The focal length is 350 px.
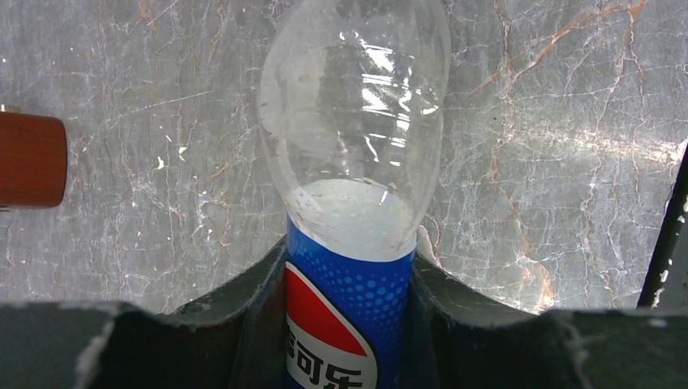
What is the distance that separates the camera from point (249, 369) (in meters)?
0.067

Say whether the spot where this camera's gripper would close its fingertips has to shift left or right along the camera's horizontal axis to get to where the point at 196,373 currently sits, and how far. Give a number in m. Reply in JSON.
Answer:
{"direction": "left", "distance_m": 0.020}

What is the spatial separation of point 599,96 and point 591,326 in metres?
0.217

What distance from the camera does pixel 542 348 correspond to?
3.6 cm

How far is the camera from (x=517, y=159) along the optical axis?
213mm

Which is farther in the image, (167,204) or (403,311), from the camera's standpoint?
(167,204)

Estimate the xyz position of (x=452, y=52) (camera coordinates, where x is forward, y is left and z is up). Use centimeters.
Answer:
(22.4, -6.6, 9.2)

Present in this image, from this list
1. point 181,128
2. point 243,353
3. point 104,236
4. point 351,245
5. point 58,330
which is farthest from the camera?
point 104,236

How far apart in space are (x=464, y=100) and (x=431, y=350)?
18.9 centimetres

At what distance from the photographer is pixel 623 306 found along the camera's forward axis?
0.197m

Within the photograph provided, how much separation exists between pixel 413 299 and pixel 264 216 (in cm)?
19.8

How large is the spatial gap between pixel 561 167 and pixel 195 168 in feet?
0.861

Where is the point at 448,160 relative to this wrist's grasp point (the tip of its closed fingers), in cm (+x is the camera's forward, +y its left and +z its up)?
(7.6, -6.5, 4.1)

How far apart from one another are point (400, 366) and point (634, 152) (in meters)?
0.186

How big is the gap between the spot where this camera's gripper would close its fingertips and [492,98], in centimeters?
13.8

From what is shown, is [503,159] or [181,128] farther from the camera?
[181,128]

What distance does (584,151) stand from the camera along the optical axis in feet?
0.664

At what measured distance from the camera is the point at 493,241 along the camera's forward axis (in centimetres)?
21.7

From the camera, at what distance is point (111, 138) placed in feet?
1.028

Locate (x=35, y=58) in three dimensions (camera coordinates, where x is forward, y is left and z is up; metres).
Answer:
(0.344, 0.310, 0.135)

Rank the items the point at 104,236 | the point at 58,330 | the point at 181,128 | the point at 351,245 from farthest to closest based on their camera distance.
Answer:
the point at 104,236, the point at 181,128, the point at 351,245, the point at 58,330

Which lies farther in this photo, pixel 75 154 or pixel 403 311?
pixel 75 154

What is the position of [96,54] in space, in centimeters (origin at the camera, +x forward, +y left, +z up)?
(32.0, 23.3, 13.0)

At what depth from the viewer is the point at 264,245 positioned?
26.6cm

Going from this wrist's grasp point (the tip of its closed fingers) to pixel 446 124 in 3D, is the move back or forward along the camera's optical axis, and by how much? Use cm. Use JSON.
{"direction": "forward", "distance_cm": 7.6}

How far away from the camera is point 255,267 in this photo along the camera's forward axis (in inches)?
4.09

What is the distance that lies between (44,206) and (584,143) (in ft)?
1.454
